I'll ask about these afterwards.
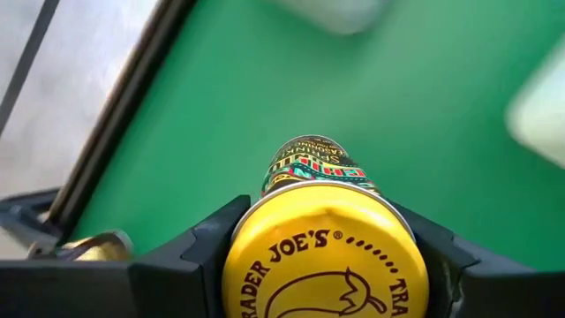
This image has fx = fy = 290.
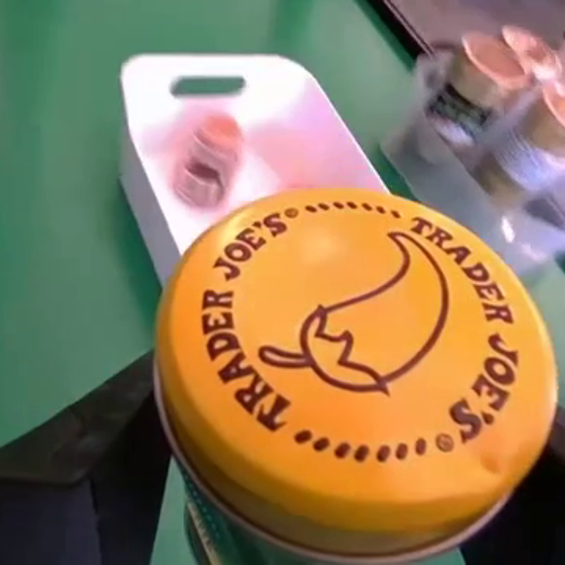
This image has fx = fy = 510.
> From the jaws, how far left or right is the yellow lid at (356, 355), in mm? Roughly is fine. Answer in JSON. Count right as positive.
{"right_mm": 3}
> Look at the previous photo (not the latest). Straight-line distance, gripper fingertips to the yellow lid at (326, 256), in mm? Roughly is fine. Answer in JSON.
{"answer_mm": 47}
